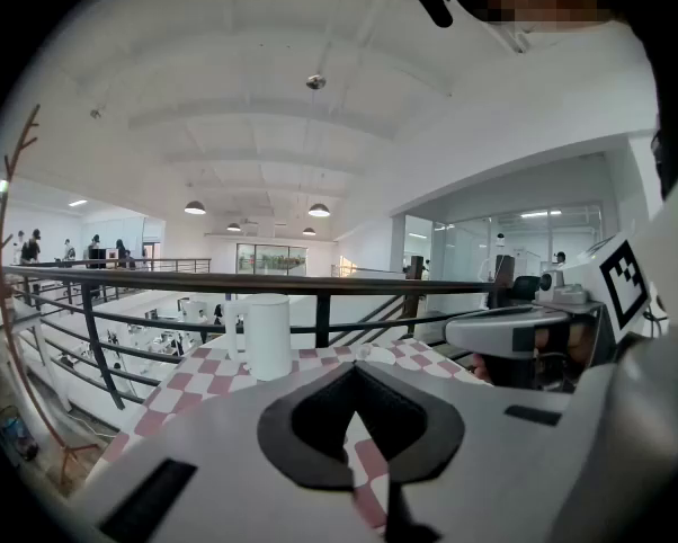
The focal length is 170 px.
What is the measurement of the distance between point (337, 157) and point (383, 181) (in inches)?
52.36

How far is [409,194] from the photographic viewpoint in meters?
2.48

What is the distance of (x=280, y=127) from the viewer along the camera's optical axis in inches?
105.82

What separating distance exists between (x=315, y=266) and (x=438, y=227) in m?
4.03

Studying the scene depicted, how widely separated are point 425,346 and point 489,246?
11.984 feet

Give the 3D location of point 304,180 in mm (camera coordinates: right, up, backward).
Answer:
(-1006, 2609, -4565)

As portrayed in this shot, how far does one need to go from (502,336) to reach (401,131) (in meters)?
3.72

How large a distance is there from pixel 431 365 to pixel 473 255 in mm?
3925

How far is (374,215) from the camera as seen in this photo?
3648 millimetres

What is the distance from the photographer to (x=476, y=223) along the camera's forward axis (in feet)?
10.15

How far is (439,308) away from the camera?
12.873ft

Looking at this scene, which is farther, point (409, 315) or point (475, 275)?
point (475, 275)

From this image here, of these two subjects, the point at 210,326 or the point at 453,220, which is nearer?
the point at 210,326

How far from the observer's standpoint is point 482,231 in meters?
3.00

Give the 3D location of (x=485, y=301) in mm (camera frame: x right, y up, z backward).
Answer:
(1196, -240, -1103)

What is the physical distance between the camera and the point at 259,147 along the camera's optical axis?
3.20 metres

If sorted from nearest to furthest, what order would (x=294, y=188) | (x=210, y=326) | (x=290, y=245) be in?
(x=210, y=326) → (x=294, y=188) → (x=290, y=245)

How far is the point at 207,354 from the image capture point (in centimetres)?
52.2

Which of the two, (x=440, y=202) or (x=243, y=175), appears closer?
(x=440, y=202)

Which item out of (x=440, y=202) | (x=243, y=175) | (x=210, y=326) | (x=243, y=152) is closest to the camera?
(x=210, y=326)

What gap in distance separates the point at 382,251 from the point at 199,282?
363.5 cm

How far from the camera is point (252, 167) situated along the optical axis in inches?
152.15

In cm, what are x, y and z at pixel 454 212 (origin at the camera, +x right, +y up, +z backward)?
(225.3, 118.6, -284.8)
